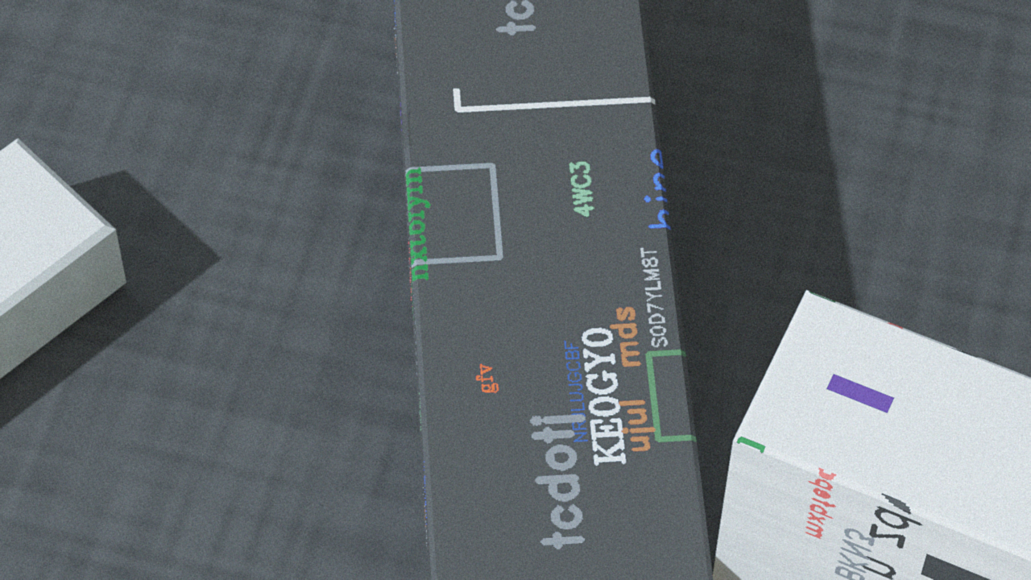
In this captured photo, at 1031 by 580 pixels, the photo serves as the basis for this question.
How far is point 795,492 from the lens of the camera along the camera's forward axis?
1.305 feet

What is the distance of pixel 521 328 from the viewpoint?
443 mm

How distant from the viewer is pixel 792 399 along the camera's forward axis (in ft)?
1.301

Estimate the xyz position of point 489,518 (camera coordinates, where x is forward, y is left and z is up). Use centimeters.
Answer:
(42.5, 0.4, -3.4)

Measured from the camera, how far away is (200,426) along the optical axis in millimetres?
474

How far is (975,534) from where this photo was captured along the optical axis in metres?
0.386

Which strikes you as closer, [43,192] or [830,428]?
[830,428]

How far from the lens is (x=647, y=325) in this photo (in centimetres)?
44.3

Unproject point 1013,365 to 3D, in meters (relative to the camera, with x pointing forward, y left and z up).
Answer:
(0.482, -0.085, -0.013)

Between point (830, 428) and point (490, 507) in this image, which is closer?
point (830, 428)

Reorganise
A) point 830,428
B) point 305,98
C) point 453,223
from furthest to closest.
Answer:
point 305,98
point 453,223
point 830,428

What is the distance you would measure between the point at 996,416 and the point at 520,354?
0.081 metres

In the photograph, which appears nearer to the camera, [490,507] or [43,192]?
[490,507]

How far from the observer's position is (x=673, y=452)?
1.414 feet

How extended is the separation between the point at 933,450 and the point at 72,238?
0.515 ft

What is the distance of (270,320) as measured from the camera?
0.486 metres

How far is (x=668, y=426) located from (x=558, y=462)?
0.018 m

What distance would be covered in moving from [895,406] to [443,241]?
0.290 feet

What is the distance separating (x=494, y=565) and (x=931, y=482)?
70mm

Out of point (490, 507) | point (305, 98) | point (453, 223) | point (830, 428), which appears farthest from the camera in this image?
point (305, 98)

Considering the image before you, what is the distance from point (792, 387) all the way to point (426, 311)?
0.071 m

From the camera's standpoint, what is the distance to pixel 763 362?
1.582 ft

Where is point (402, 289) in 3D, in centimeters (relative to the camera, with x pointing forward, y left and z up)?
(48.9, 2.0, 0.0)
